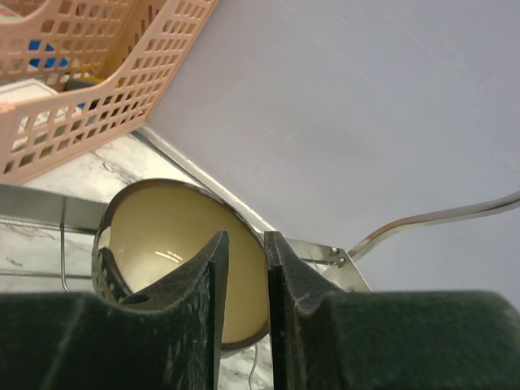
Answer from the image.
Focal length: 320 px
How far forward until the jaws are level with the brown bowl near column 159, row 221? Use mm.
38 mm more.
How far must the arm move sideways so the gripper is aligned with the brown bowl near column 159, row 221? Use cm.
Just about 5.8 cm left.
